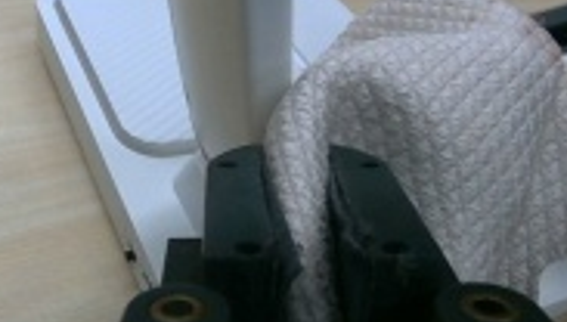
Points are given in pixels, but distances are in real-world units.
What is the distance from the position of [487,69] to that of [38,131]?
5.54 inches

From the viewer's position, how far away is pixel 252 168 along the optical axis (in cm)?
9.8

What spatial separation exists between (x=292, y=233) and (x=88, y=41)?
14.0cm

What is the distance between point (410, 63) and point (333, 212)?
1.56 inches

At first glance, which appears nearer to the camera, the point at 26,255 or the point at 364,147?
the point at 364,147

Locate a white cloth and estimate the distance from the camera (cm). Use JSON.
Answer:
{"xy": [450, 109], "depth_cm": 11.3}

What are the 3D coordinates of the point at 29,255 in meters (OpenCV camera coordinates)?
(-0.066, 0.025, 0.171)

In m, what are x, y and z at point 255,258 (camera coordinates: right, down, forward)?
(-0.003, 0.011, 0.076)

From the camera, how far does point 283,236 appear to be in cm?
9.0

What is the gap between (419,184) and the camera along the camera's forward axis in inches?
4.47

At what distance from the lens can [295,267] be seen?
0.09m

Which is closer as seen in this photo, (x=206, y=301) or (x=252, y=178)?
(x=206, y=301)

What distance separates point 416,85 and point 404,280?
47 mm

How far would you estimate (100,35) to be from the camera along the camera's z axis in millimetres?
211

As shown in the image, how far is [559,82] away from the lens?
0.14m

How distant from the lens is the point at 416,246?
0.256 ft

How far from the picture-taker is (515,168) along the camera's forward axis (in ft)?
0.40

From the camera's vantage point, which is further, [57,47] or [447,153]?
[57,47]
